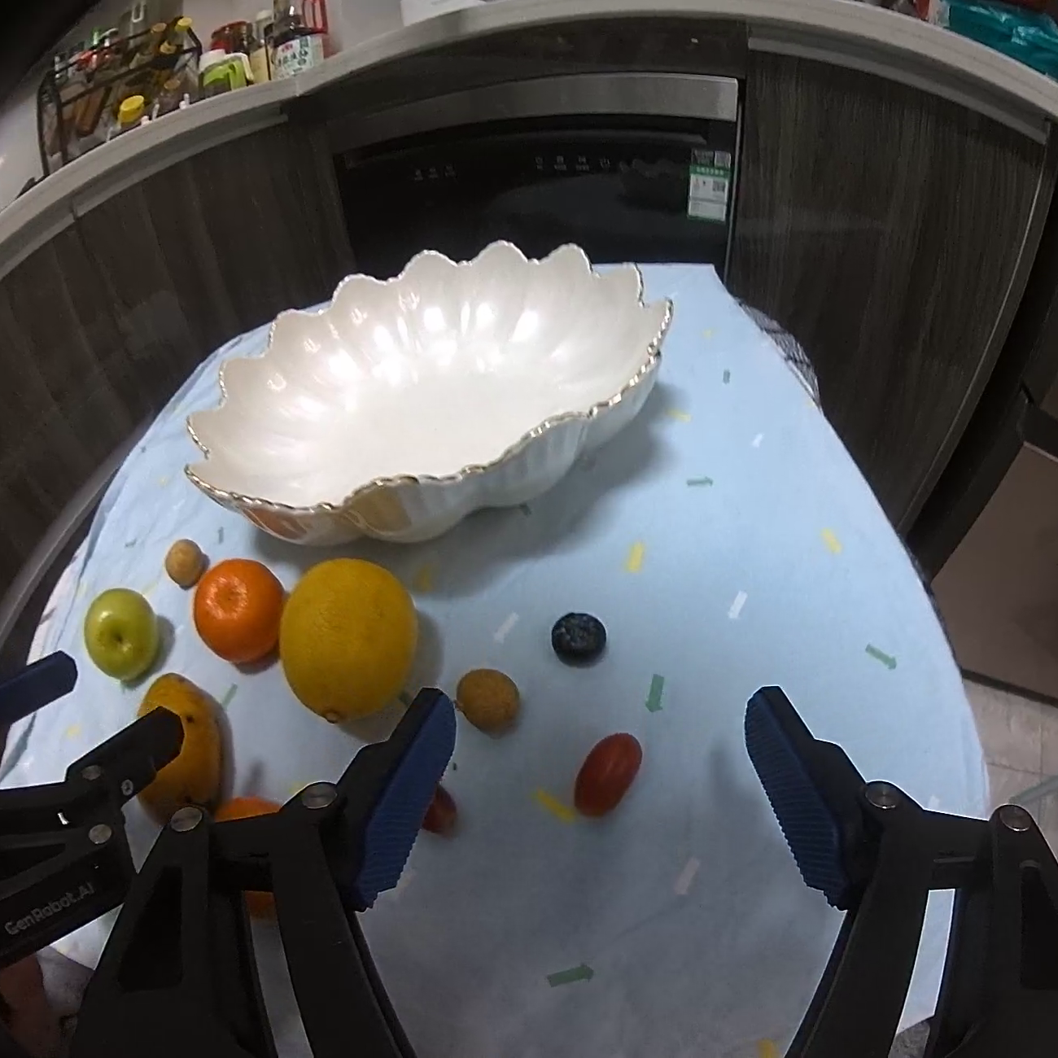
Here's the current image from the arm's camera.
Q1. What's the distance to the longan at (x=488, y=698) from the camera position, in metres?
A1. Around 0.166 metres

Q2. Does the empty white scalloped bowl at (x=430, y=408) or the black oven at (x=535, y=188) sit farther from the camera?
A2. The black oven

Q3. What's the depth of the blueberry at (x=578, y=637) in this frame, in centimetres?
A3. Around 18.8 centimetres

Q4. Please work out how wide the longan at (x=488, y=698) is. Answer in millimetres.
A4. Around 24 millimetres

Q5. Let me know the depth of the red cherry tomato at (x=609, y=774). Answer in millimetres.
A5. Around 152 millimetres

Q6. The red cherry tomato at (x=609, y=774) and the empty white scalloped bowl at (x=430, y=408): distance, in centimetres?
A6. Around 24.6 centimetres

